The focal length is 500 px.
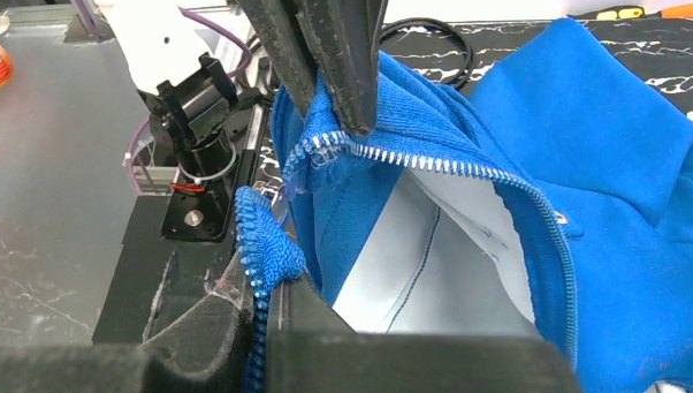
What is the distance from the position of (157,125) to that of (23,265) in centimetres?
23.6

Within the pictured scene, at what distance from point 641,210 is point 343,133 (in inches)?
15.09

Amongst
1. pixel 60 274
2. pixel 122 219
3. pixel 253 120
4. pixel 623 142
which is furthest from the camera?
pixel 253 120

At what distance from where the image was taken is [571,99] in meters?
0.476

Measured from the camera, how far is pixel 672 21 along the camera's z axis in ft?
2.205

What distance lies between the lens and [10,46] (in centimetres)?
74.4

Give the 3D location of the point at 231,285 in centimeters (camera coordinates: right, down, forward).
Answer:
(-2.5, 1.9, 10.7)

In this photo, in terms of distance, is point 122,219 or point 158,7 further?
point 122,219

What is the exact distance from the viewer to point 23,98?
66.8 centimetres

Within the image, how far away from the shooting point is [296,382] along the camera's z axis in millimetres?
32

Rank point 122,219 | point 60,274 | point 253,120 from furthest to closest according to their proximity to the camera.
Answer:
point 253,120
point 122,219
point 60,274

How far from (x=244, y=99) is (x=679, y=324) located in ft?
1.545

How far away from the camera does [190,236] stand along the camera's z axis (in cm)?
51.1

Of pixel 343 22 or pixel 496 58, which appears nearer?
pixel 343 22

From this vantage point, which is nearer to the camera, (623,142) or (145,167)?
(623,142)

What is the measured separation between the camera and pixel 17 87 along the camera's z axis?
68.5 cm

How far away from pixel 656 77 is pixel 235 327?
670 mm

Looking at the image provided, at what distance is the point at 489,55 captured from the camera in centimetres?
65.6

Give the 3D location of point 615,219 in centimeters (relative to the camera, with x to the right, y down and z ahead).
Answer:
(21.8, 1.9, 43.0)

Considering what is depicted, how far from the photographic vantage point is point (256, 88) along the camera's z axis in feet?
1.967

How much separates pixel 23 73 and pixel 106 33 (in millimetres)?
137

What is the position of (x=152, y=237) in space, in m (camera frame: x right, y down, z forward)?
(-0.209, 0.044, 0.517)

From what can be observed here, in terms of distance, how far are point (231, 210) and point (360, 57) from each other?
433 millimetres
